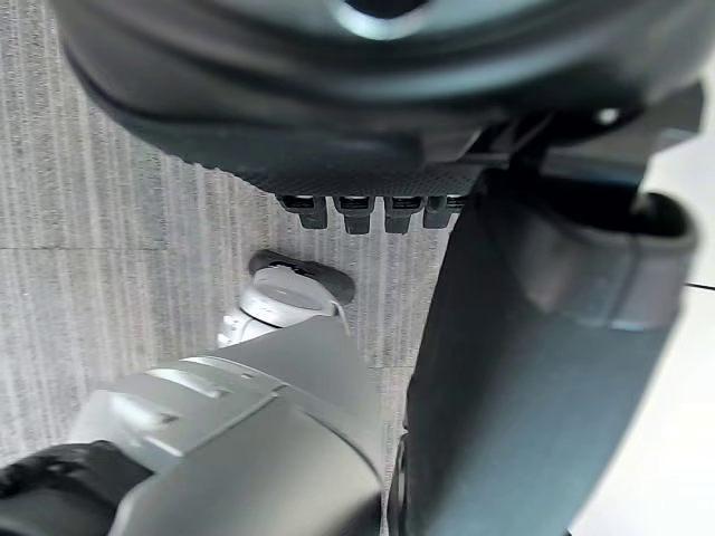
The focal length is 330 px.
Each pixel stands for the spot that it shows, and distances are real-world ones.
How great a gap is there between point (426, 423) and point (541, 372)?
0.026 m

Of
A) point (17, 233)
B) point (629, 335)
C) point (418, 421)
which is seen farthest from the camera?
point (17, 233)

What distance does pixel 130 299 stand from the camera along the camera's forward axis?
0.558 meters

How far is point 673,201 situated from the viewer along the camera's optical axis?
0.151 ft

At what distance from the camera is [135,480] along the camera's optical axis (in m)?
0.082

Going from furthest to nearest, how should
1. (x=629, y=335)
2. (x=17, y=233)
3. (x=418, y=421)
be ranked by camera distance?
(x=17, y=233), (x=418, y=421), (x=629, y=335)

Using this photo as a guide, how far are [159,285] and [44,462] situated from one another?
554mm

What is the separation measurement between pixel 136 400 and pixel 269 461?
48 mm

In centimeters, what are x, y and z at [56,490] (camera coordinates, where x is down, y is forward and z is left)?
(4.8, 7.5, 7.3)

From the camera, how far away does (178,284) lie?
0.567 meters

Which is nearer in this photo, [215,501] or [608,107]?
[608,107]

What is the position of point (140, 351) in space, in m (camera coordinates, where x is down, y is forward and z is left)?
(0.115, 0.579, 0.403)

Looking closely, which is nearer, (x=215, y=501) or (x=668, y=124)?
(x=668, y=124)

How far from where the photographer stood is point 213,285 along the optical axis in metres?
0.578

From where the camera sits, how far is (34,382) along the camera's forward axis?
0.556 m

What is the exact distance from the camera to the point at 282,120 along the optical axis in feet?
0.156

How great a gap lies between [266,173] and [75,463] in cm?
8.8

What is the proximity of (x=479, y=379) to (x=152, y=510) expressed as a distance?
79 mm

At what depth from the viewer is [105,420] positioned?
102 millimetres

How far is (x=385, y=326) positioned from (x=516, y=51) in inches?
24.07

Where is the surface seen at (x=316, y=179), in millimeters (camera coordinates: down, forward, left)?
(-22, 71, 12)

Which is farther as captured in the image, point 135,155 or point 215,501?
point 135,155

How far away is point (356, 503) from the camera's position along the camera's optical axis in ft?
0.359
